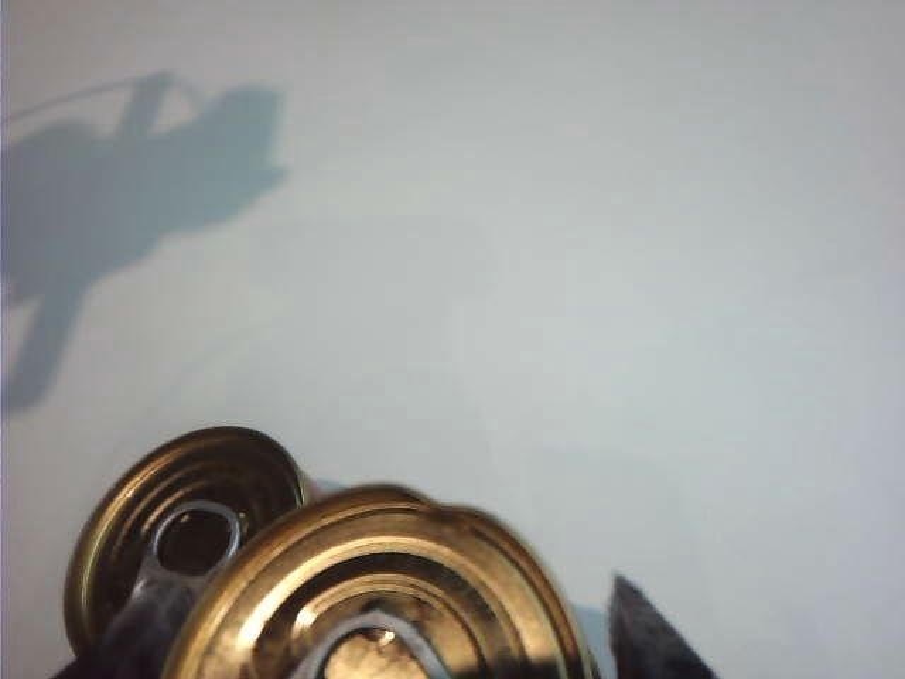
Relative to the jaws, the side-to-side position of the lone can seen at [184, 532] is 4.9 centimetres to the left.
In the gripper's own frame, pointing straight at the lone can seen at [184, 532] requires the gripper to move down.
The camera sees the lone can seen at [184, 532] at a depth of 13.5 centimetres.
